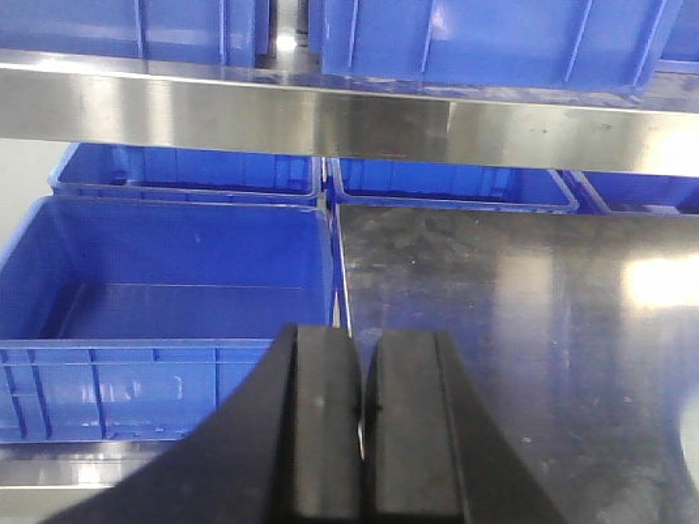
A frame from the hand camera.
pixel [600, 107] distance from lens (mm):
519
pixel [39, 409] range from camera (mm):
762
Distance (pixel [267, 98], pixel [521, 346]) (mm):
260
camera-nearest of pixel [46, 477] and pixel [521, 346]:
pixel [521, 346]
camera range to pixel [267, 98] (mm):
492
